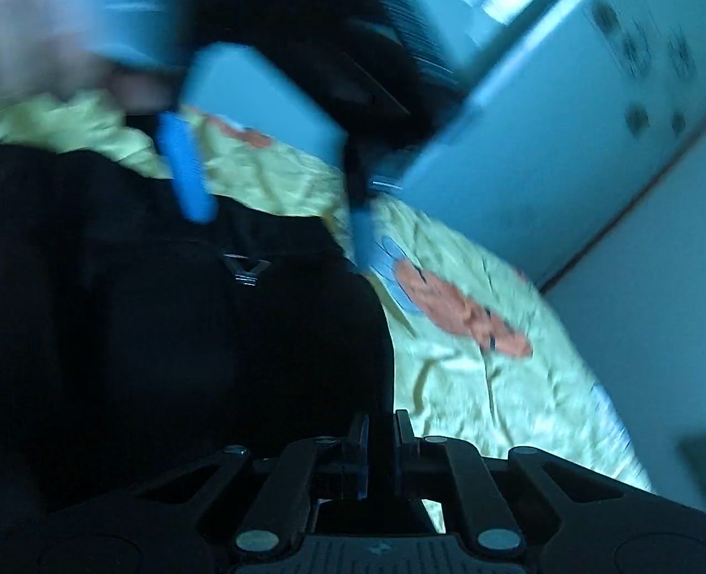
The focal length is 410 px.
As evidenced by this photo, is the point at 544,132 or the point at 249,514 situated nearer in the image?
the point at 249,514

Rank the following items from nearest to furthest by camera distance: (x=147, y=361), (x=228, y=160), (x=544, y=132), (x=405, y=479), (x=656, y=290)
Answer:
(x=405, y=479) → (x=147, y=361) → (x=228, y=160) → (x=544, y=132) → (x=656, y=290)

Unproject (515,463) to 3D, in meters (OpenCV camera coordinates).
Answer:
(0.035, 0.038, 0.079)

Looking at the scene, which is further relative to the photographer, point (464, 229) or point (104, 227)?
point (464, 229)

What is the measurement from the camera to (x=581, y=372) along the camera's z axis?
0.456 m

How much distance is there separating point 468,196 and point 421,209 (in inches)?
5.22

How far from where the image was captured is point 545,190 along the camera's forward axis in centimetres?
106.1

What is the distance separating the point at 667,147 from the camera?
1.046 m

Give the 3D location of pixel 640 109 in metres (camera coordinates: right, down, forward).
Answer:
(0.836, -0.556, 0.919)

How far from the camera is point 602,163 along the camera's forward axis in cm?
103.6

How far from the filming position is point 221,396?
5.86 inches

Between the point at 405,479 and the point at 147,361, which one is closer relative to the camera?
the point at 405,479

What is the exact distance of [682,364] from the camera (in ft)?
3.107

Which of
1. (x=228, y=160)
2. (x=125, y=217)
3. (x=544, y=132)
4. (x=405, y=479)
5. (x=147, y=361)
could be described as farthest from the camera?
(x=544, y=132)

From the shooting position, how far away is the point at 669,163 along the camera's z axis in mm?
1098

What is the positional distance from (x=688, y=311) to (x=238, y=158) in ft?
4.380

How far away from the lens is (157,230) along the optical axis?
18.7 cm

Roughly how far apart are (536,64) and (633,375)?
0.981m

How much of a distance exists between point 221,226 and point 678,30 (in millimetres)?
1335

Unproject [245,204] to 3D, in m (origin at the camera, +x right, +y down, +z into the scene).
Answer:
(-0.068, -0.053, 0.251)

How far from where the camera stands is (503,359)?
12.85 inches

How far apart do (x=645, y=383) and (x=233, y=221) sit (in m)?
1.317

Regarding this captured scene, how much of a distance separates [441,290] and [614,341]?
115.6cm
